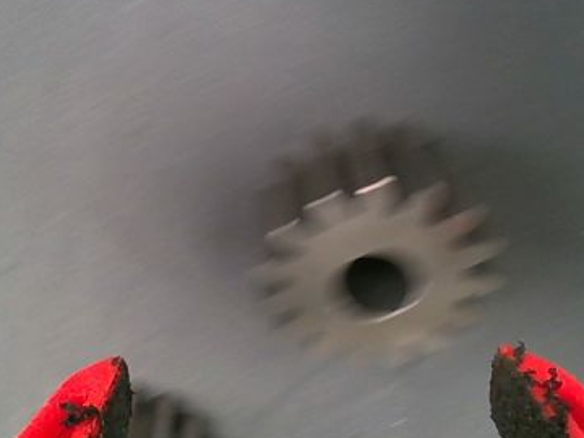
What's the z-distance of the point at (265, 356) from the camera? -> It's 16.0 centimeters away.
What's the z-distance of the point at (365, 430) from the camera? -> It's 17.7 centimeters away.
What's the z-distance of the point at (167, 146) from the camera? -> It's 12.5 centimeters away.
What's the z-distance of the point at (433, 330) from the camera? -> It's 12.1 centimeters away.
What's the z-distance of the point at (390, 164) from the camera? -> It's 11.2 centimeters away.
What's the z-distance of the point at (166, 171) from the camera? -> It's 12.8 centimeters away.
